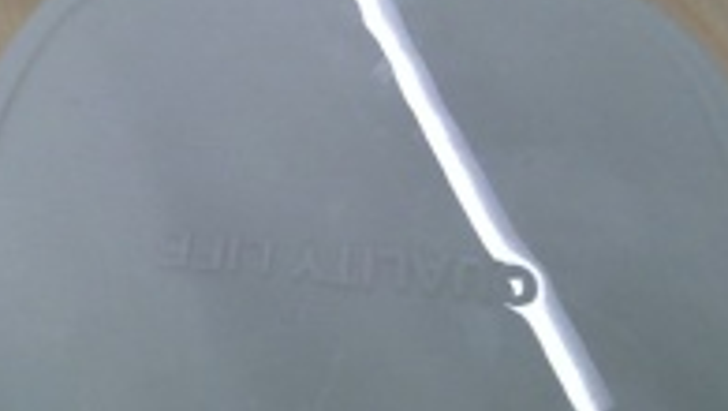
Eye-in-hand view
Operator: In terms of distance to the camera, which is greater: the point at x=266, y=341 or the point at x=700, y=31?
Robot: the point at x=700, y=31
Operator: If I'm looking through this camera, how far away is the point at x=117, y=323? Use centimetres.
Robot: approx. 6.9 cm
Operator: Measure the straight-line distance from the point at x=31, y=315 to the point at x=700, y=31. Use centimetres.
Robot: approx. 20.9 cm
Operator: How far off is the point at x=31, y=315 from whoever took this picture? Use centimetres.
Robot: approx. 6.8 cm
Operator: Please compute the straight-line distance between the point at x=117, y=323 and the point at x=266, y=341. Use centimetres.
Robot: approx. 1.3 cm
